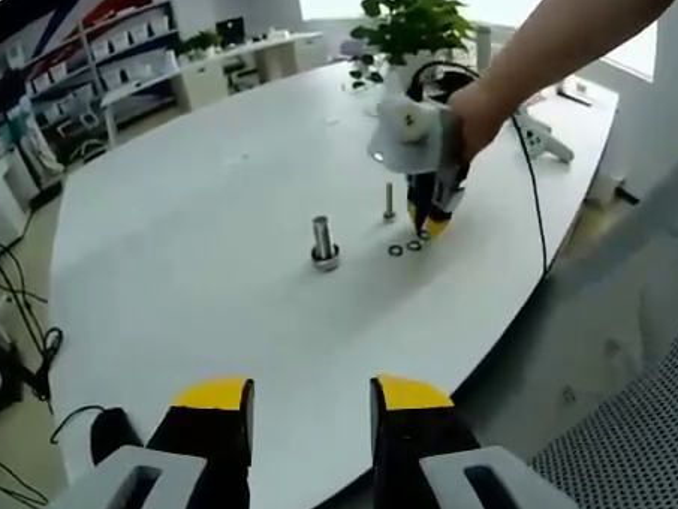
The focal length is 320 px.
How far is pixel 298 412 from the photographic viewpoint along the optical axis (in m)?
0.267

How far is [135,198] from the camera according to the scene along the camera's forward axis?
585 millimetres

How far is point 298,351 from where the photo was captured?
1.034 ft

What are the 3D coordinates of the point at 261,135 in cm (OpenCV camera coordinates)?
(-18.8, -29.3, 72.4)

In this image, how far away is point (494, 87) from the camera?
25.0cm

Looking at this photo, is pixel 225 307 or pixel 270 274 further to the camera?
pixel 270 274

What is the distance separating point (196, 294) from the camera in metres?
0.378

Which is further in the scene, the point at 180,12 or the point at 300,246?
the point at 180,12

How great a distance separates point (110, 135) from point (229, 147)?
3.011m

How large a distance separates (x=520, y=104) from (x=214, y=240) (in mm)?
440

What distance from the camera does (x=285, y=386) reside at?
287mm

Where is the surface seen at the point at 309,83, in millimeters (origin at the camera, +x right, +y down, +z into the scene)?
(-100, -639, 1059)

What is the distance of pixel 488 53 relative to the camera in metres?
0.981

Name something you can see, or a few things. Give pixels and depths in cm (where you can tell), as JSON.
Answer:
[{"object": "thick stud", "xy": [324, 238], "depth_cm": 36.5}, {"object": "cable", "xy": [535, 186]}, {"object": "potted plant", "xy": [410, 26], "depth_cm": 79.2}, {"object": "thin stud", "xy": [389, 201], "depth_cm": 42.1}, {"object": "chair", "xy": [660, 385]}]

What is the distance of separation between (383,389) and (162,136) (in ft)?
3.417

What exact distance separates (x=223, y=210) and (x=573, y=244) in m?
0.584

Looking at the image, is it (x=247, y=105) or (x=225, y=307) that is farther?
(x=247, y=105)

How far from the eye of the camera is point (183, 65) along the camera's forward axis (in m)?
2.719
